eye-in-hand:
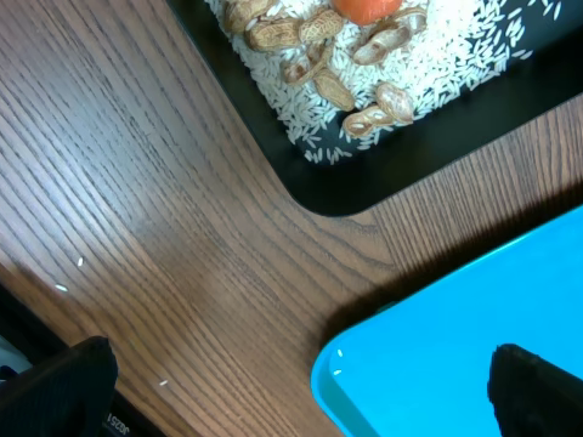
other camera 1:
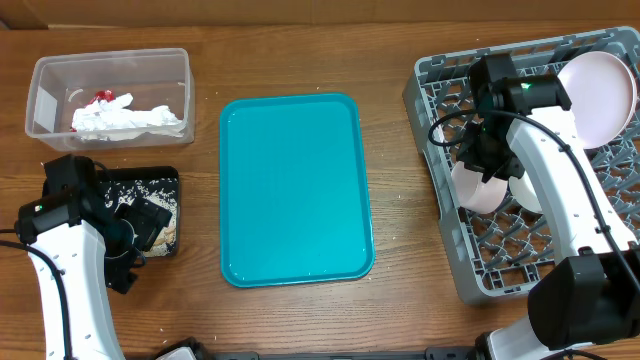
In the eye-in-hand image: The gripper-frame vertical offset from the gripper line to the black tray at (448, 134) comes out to 0.029 m up.
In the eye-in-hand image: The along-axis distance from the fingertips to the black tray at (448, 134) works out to 0.106 m.
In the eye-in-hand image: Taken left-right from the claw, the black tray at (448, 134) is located 0.066 m right.
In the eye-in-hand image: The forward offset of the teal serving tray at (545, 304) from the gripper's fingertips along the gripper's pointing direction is 0.136 m.
